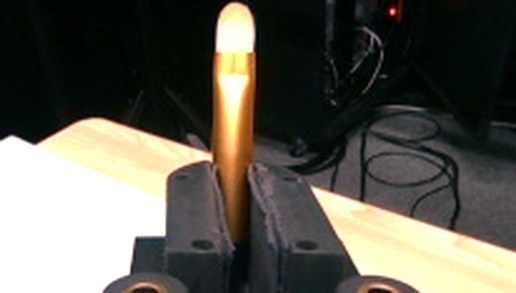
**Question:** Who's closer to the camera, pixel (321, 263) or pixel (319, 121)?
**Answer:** pixel (321, 263)

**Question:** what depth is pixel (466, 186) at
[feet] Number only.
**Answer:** 5.3

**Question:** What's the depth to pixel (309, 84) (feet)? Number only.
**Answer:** 5.2

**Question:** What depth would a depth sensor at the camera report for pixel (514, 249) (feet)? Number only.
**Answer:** 4.6

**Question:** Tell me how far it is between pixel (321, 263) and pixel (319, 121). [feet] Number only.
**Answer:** 5.2

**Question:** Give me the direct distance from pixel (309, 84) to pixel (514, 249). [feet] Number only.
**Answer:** 2.2

